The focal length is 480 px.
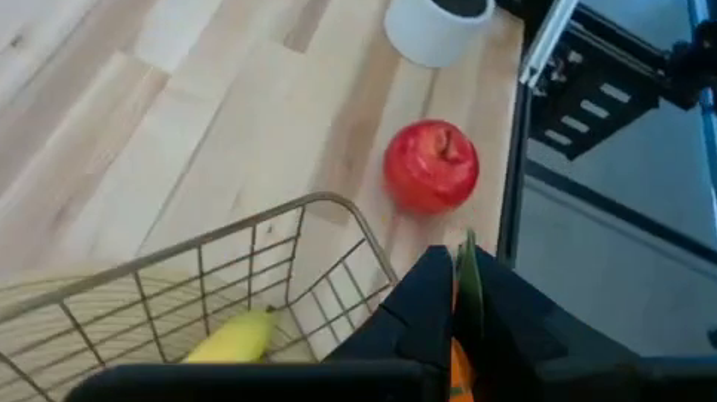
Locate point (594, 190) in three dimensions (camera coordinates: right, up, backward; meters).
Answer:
(0.888, 0.038, -1.726)

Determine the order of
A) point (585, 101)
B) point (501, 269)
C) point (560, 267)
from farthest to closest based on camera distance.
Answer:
point (560, 267) > point (585, 101) > point (501, 269)

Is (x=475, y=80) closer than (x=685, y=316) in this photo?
Yes

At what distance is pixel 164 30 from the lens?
0.424 metres

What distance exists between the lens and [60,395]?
301mm

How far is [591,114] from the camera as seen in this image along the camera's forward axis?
26.93 inches

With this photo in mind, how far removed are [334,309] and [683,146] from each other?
2.264 metres

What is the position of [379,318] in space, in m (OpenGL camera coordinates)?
(0.003, -0.017, -0.071)

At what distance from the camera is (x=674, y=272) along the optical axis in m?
1.694

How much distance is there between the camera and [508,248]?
0.447m

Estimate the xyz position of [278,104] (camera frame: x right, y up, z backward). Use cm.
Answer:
(-7.0, 8.5, -43.0)

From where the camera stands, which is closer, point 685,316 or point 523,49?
point 523,49

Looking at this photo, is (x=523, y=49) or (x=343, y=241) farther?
(x=523, y=49)

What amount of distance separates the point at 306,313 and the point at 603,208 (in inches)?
64.65

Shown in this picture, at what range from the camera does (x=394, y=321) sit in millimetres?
70

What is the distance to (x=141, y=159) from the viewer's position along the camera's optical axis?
1.224ft

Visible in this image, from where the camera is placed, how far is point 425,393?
37 mm

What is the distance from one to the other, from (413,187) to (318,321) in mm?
126

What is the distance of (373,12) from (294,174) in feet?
0.727

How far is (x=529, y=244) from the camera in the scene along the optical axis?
4.991 ft

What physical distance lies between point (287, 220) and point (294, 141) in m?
0.073

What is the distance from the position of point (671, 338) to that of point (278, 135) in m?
1.704

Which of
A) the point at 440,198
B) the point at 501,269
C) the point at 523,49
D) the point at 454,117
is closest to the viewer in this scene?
the point at 501,269
